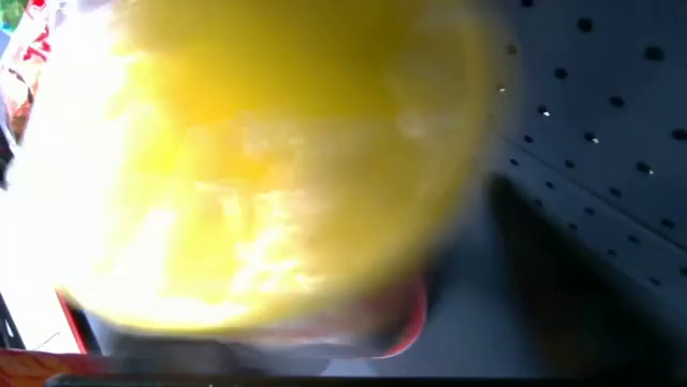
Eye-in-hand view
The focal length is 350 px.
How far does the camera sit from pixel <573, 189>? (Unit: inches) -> 7.9 in
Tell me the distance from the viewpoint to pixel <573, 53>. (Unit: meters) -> 0.147 m
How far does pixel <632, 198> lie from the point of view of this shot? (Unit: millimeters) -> 174 mm
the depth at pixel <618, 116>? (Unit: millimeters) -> 151 mm
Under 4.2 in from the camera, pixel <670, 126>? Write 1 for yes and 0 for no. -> 0
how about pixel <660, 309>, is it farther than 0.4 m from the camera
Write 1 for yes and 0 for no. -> 0
